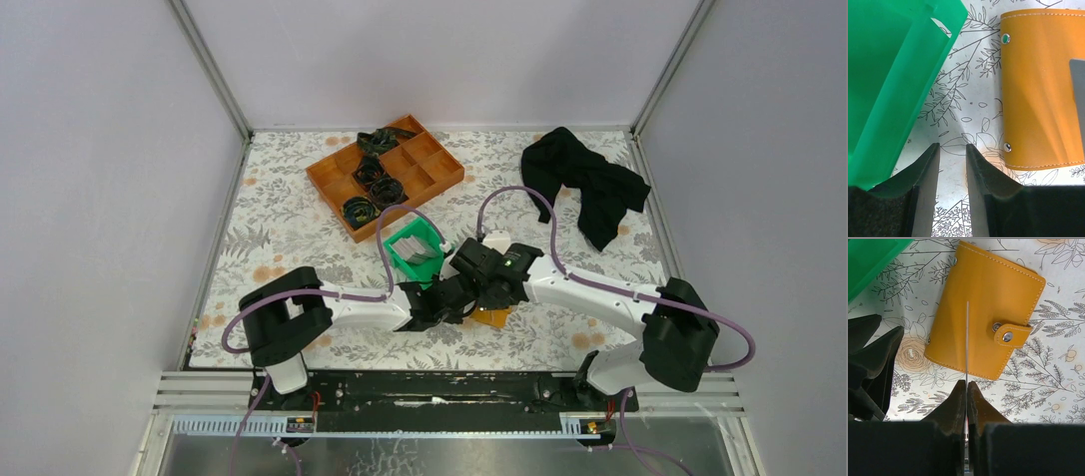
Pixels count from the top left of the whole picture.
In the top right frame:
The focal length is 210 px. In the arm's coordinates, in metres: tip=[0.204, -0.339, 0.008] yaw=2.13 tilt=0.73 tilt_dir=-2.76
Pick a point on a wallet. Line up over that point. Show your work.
Wallet: at (1052, 89)
Going straight down, the gripper lands at: (952, 146)
Offset right in the image ~ 0.063 m
Offset up in the image ~ 0.041 m
Image right, in the arm's axes = (cos(yaw), sin(yaw)) = (cos(2.13), sin(2.13)) = (-0.531, 0.848)
Image up, in the arm's axes = (-sin(yaw), cos(yaw)) = (-0.848, -0.531)
Move = offset right * image right + offset up * image up = 0.063 * (-0.531, 0.848) + 0.041 * (-0.848, -0.531) = (-0.068, 0.032) m
New position = tip + move = (0.204, -0.339) + (-0.068, 0.032) = (0.136, -0.307) m
Distance to move = sqrt((-0.068)**2 + 0.032**2) = 0.075 m
Already lined up (within 0.02 m)? 0.075 >= 0.02, so no
